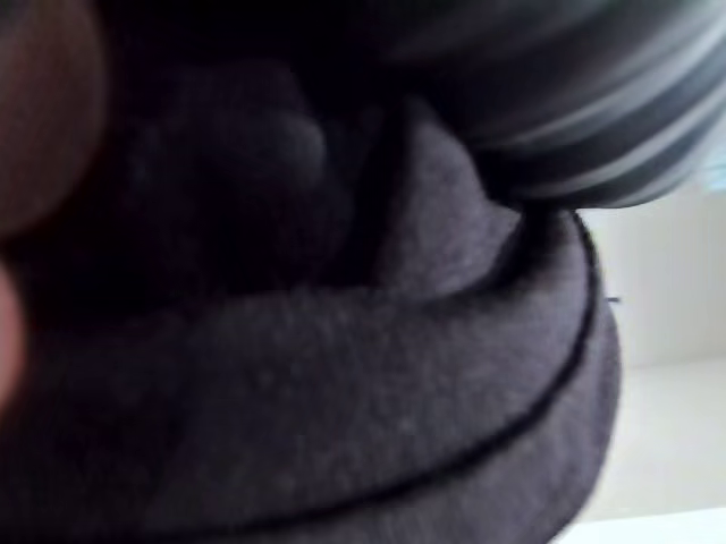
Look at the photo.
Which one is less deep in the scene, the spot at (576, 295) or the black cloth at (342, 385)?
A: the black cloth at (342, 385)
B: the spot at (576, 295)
A: the black cloth at (342, 385)
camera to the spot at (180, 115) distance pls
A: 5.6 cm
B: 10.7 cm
A: 5.6 cm
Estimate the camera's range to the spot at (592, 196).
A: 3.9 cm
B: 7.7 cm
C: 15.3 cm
B: 7.7 cm
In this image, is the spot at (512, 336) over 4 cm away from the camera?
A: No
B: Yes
B: Yes
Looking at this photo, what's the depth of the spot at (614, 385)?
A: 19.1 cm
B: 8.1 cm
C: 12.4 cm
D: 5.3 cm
B: 8.1 cm
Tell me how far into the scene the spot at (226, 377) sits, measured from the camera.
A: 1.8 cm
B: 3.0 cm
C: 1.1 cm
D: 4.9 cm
D: 4.9 cm
